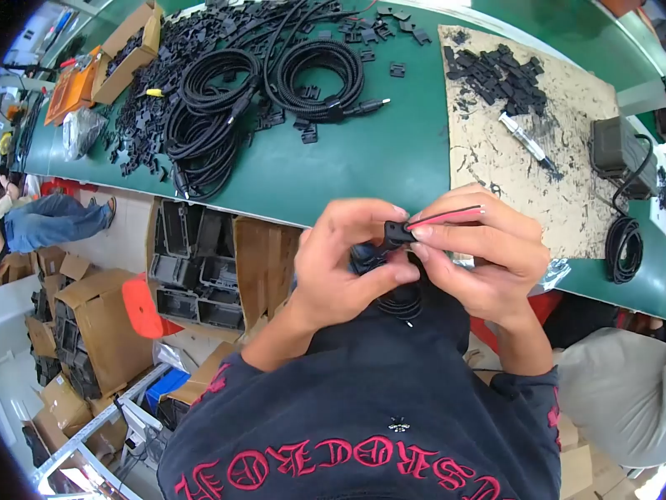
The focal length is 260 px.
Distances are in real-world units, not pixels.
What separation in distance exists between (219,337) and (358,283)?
1.499 m

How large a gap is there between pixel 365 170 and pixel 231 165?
0.198 m

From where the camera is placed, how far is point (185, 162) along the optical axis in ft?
1.178

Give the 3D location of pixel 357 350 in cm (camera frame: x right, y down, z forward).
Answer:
(3.6, 15.8, 38.1)

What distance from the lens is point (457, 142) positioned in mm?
294

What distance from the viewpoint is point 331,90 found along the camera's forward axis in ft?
1.030

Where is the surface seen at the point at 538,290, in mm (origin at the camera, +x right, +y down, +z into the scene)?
(323, 64, 305)

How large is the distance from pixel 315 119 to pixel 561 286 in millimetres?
468

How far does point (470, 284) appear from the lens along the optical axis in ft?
0.511

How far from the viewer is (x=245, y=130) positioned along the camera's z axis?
0.340 m

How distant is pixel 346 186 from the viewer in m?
0.333

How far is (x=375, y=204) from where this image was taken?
158mm

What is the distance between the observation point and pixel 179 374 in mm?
1532

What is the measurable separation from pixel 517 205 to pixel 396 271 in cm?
26.8

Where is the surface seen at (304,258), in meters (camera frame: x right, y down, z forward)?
(-0.020, 0.006, 0.179)

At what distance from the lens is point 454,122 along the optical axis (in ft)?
0.957
